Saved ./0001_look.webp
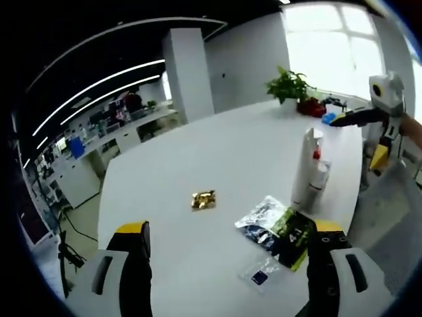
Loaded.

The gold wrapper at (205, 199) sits 36.7 centimetres from the camera.
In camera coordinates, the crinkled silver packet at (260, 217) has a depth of 28.6 centimetres.
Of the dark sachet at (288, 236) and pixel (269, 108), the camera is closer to the dark sachet at (288, 236).
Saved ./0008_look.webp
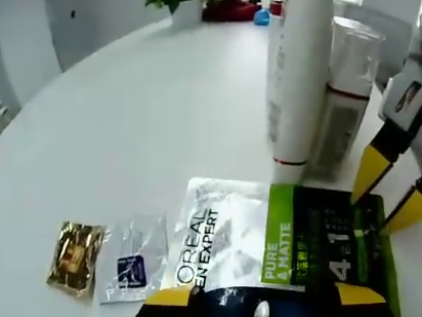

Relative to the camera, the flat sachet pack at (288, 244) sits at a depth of 12.6 centimetres.
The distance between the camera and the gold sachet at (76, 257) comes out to 14.8 centimetres.
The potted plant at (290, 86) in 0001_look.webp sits 84.5 centimetres from the camera.
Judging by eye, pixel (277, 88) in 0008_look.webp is 11.2 centimetres from the camera.
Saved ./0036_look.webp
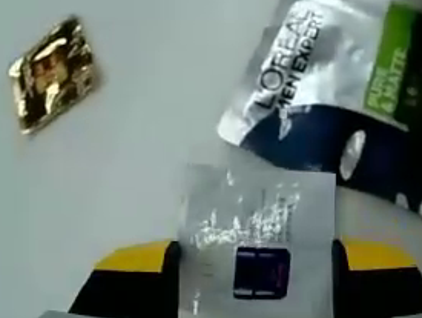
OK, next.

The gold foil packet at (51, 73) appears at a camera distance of 18.9 centimetres.
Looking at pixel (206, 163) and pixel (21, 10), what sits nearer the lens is pixel (206, 163).
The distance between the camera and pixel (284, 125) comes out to 15.8 centimetres.
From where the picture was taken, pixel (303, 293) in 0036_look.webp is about 12.4 centimetres away.
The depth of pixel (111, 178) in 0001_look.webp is 54.4 centimetres.
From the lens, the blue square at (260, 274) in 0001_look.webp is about 17.8 centimetres away.
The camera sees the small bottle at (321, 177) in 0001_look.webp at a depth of 20.8 centimetres.
